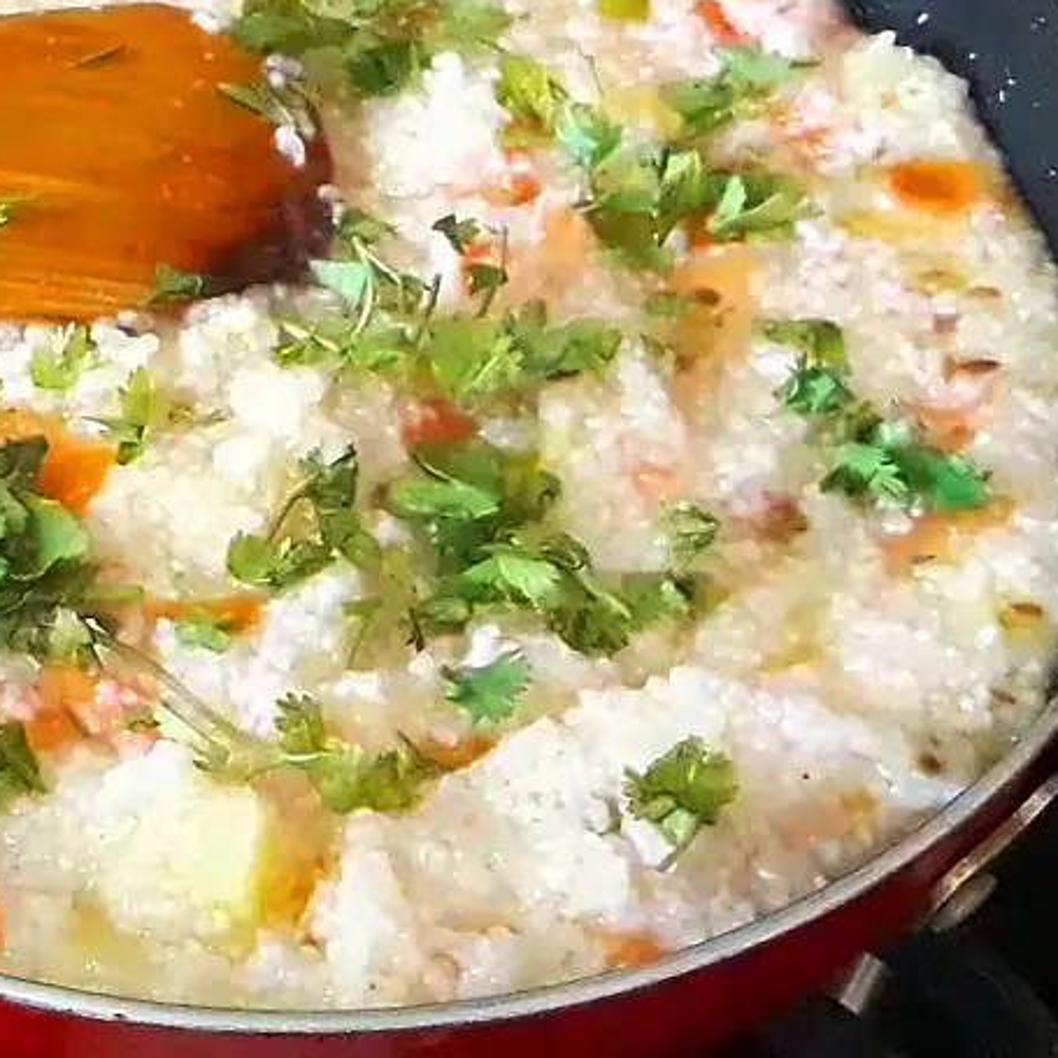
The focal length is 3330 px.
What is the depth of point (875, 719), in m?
0.40
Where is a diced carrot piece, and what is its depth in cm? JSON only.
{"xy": [938, 535], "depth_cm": 42.3}
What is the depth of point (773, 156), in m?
0.46
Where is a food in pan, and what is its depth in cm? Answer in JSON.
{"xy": [275, 505], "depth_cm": 41.5}
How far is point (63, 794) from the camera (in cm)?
39.3
